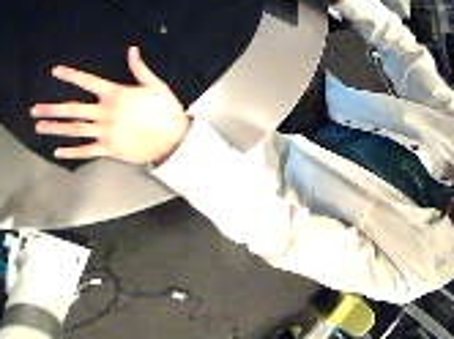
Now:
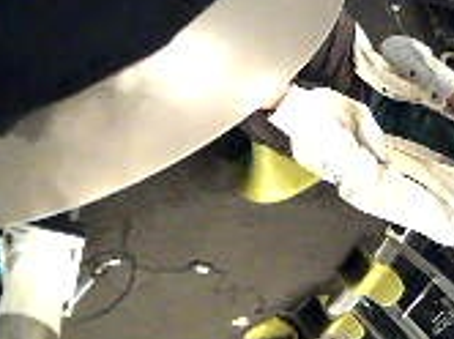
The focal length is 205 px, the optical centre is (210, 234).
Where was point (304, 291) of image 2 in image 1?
[278, 322]
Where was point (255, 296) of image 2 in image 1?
[230, 325]
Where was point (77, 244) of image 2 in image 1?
[83, 253]
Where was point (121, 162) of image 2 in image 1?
[136, 190]
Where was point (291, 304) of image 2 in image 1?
[265, 335]
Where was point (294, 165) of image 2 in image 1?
hidden
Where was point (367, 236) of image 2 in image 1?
hidden
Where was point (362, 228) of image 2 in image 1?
hidden
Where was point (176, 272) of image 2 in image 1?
[154, 296]
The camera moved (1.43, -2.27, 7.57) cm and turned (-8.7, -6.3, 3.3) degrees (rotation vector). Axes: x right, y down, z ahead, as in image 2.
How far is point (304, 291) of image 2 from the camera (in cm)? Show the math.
In image 1: (278, 322)
Lens distortion: too large to triangulate
Depth by eye ≈ 231.6 cm
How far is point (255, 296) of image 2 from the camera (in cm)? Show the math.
In image 1: (230, 325)
Lens distortion: too large to triangulate
Depth by eye ≈ 192.0 cm
